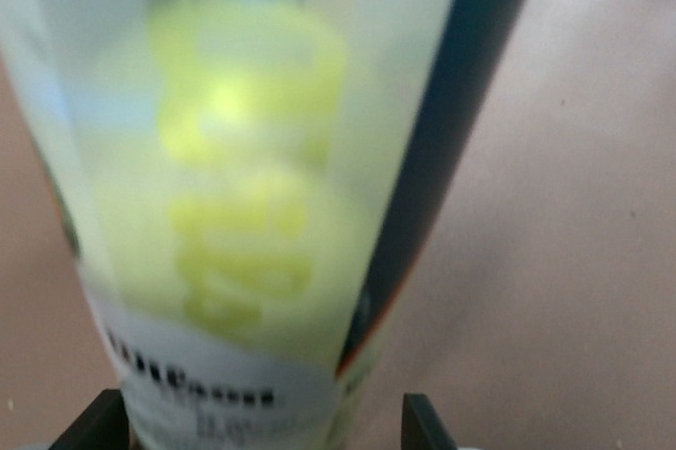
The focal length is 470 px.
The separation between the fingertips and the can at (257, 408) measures 0.070 meters.
